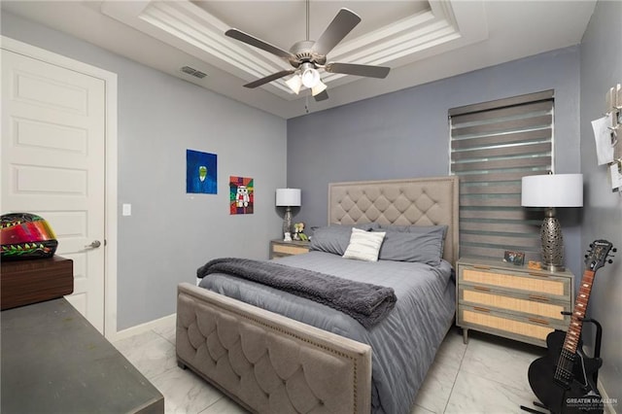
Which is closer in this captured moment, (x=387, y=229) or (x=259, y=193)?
(x=387, y=229)

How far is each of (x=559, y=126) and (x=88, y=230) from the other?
4.40 m

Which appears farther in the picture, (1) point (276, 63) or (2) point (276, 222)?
(2) point (276, 222)

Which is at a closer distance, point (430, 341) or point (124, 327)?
point (430, 341)

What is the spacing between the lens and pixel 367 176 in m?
3.73

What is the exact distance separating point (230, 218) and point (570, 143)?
371cm

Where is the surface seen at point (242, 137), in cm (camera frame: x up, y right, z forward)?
(97, -96, 387)

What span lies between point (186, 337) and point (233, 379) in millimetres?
585

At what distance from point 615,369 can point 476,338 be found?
114cm

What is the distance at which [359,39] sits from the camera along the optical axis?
2.73 m

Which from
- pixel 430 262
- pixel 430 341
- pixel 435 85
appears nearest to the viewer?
pixel 430 341

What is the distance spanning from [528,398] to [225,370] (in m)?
1.99

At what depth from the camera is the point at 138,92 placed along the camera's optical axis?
2814 millimetres

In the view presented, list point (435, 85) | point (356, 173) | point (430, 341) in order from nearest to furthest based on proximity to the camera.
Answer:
point (430, 341)
point (435, 85)
point (356, 173)

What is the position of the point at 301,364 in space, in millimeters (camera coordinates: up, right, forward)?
(-785, -46, 1376)

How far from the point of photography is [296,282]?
1.74m

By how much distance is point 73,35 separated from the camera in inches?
93.6

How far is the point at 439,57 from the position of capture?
2709mm

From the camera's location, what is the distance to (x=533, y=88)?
8.75 ft

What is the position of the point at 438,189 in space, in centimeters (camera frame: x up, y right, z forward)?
(20, 142, 307)

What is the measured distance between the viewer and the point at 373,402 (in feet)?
4.30

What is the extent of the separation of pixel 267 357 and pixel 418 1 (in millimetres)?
2833

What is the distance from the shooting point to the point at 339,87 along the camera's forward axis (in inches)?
136
